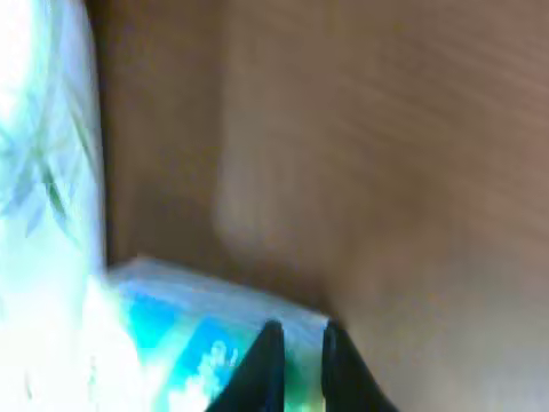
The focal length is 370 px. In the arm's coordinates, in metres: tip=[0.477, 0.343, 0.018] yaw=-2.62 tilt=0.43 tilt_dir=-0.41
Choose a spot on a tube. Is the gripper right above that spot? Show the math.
Tube: pixel (15, 206)
Going straight down, the gripper lands at: (298, 339)
Error right in the image ≈ -0.074 m
Error up in the image ≈ 0.033 m
Image right, in the arm's axes = (cos(yaw), sin(yaw)) = (cos(-2.62), sin(-2.62)) = (-0.867, -0.498)
Image up, in the arm's axes = (-sin(yaw), cos(yaw)) = (0.498, -0.867)
Move = error right * image right + error up * image up = -0.074 * (-0.867, -0.498) + 0.033 * (0.498, -0.867) = (0.081, 0.008) m
Target = tip + move = (0.477, 0.343) + (0.081, 0.008) = (0.558, 0.351) m
Distance to move = sqrt(0.081^2 + 0.008^2) = 0.081 m
Lined up (within 0.02 m)? 0.081 >= 0.02, so no
